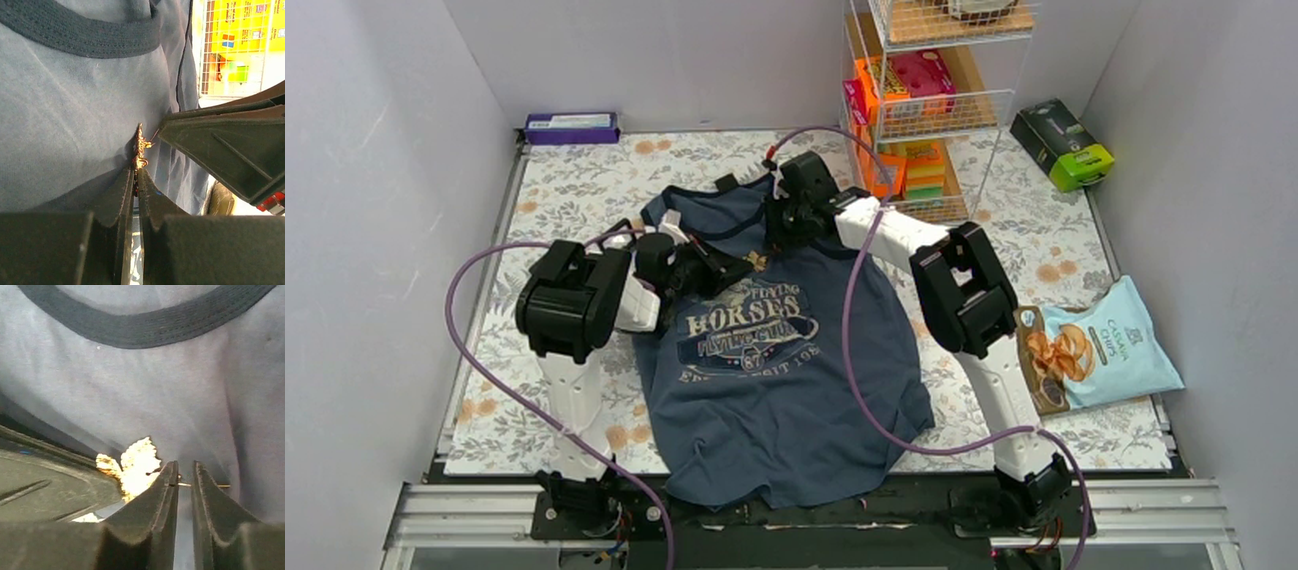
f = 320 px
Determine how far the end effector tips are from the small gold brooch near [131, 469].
about 32 mm

